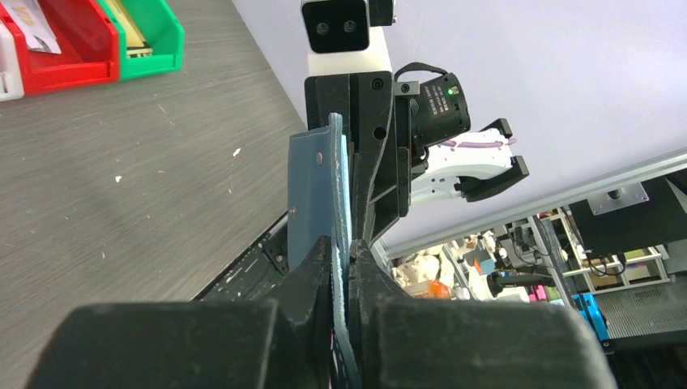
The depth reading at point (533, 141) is 772 mm.
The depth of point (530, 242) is 1007 mm.
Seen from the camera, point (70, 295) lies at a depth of 376 mm.
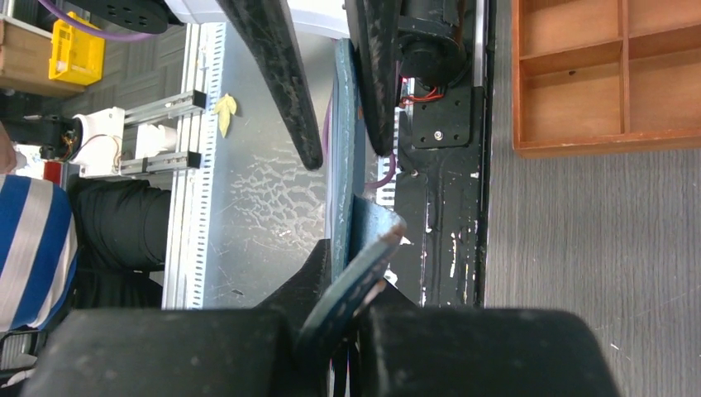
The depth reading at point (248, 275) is 576 mm.
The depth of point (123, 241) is 796 mm.
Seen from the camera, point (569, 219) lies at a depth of 349 mm.
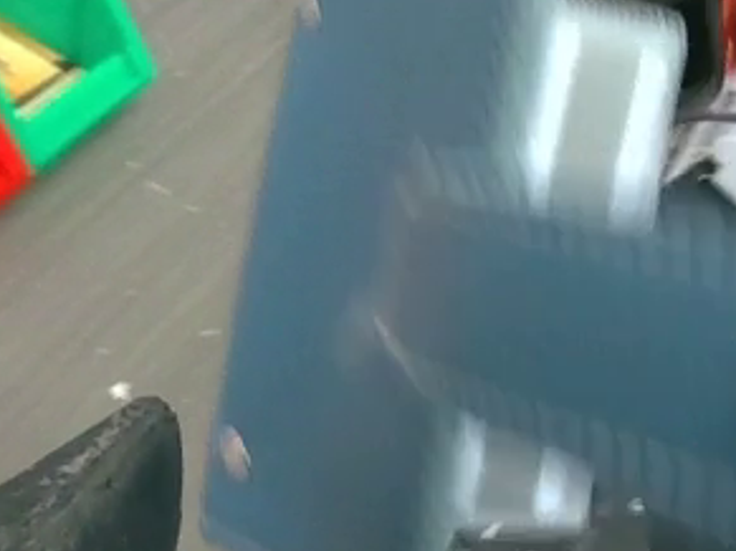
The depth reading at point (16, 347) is 599 mm.
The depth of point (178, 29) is 801 mm.
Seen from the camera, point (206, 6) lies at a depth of 826 mm.
